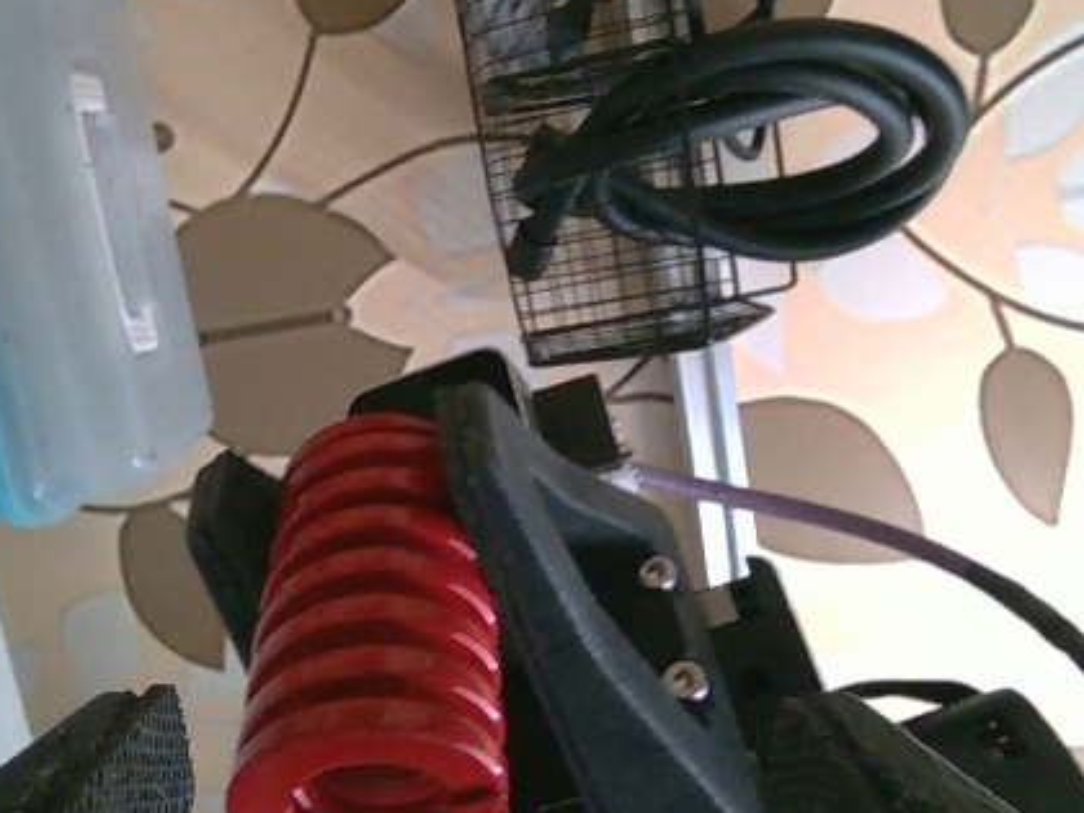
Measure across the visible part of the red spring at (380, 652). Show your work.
Physical size ≈ 2.7 cm
Edge pixels: (254, 652), (496, 652)
Apparent size = 496 − 254 = 242 px
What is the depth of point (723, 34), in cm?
38.5
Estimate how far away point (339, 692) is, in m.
0.101
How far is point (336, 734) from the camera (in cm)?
9.6
